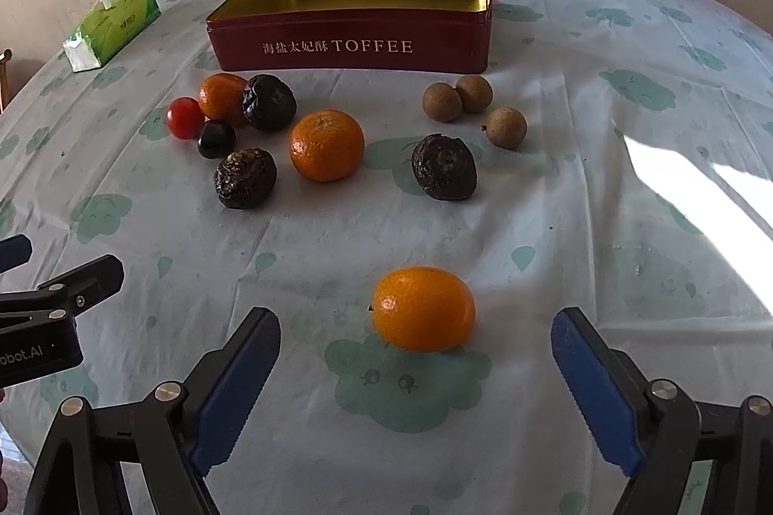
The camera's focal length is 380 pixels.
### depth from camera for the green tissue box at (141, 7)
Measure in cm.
37.4cm

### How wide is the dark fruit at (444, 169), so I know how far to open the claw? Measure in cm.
3.2cm

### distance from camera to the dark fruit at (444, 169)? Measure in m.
0.189m

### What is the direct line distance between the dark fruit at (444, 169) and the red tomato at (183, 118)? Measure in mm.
184mm

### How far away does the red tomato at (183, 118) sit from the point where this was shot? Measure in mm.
224mm

